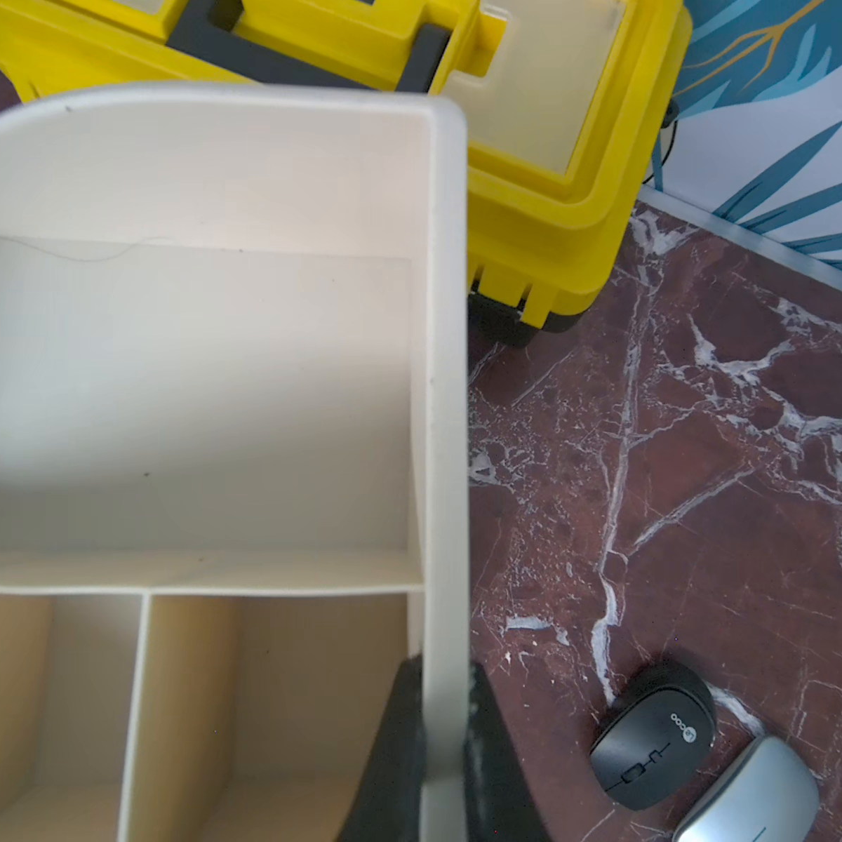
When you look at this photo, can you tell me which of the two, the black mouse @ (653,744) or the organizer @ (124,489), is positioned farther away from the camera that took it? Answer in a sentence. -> Of the pair the black mouse @ (653,744) and the organizer @ (124,489), the one farther out is the black mouse.
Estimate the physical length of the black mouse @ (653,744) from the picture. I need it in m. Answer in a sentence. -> The length of the black mouse @ (653,744) is about 0.100 m.
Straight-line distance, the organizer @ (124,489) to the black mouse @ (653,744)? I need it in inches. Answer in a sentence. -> The 3D distance between the organizer @ (124,489) and the black mouse @ (653,744) comes to 14.2 in.
